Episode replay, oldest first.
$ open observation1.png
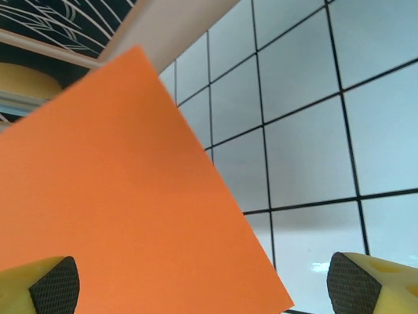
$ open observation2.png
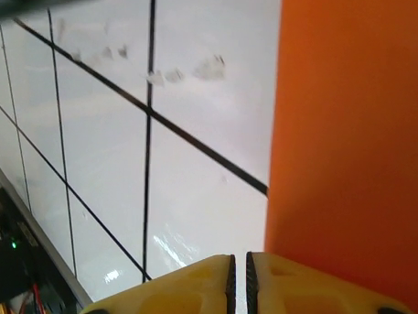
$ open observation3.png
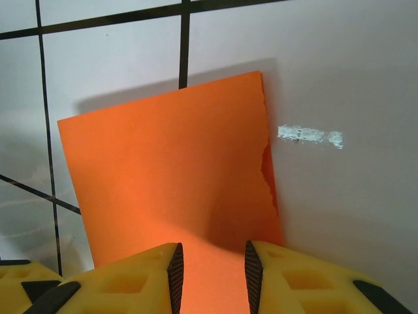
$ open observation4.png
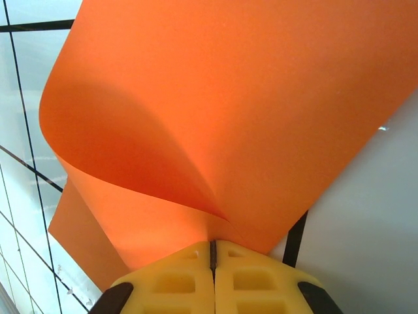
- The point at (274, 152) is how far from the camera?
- In this image, the depth of the point at (274, 152) is roughly 2.7 inches.
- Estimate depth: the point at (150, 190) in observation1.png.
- From the lens, the point at (150, 190) in observation1.png is about 6.5 inches away.
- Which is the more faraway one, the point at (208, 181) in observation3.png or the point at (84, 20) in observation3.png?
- Between the point at (84, 20) in observation3.png and the point at (208, 181) in observation3.png, the one that lies farther from the camera is the point at (84, 20) in observation3.png.
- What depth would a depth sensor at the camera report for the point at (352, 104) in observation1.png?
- Measured from the camera, the point at (352, 104) in observation1.png is 11.2 inches away.
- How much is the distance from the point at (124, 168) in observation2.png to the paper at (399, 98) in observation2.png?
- Between the point at (124, 168) in observation2.png and the paper at (399, 98) in observation2.png, the distance is 5.8 inches.
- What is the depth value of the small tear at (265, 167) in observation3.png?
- The picture puts the small tear at (265, 167) in observation3.png at a depth of 3.3 inches.
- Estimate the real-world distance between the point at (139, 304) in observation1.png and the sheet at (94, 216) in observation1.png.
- A straight line from the point at (139, 304) in observation1.png to the sheet at (94, 216) in observation1.png would be 2.4 inches long.
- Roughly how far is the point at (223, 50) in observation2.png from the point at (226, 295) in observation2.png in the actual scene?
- The estimated distance from the point at (226, 295) in observation2.png to the point at (223, 50) in observation2.png is 2.9 inches.
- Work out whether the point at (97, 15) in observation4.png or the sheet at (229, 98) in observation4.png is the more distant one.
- Between the point at (97, 15) in observation4.png and the sheet at (229, 98) in observation4.png, the one lying at greater depth is the point at (97, 15) in observation4.png.
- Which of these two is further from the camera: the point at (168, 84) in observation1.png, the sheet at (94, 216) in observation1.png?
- For the point at (168, 84) in observation1.png versus the sheet at (94, 216) in observation1.png, the deeper object is the point at (168, 84) in observation1.png.
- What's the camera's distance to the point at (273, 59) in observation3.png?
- The range from the camera to the point at (273, 59) in observation3.png is 3.2 inches.
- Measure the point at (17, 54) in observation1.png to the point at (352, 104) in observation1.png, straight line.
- distance from the point at (17, 54) in observation1.png to the point at (352, 104) in observation1.png is roughly 23.5 inches
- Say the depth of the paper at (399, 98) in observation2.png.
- The paper at (399, 98) in observation2.png sits 2.8 inches from the camera.
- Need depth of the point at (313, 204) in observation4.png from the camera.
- The picture puts the point at (313, 204) in observation4.png at a depth of 2.7 inches.
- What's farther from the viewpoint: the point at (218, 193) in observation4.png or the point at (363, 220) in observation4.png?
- Looking at the point at (218, 193) in observation4.png and the point at (363, 220) in observation4.png, the one further back is the point at (218, 193) in observation4.png.
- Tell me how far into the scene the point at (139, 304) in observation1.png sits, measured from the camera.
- Measured from the camera, the point at (139, 304) in observation1.png is 7.2 inches away.
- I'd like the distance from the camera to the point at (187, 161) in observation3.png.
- From the look of it, the point at (187, 161) in observation3.png is 3.8 inches from the camera.
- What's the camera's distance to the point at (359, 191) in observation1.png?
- The camera sees the point at (359, 191) in observation1.png at a depth of 10.6 inches.
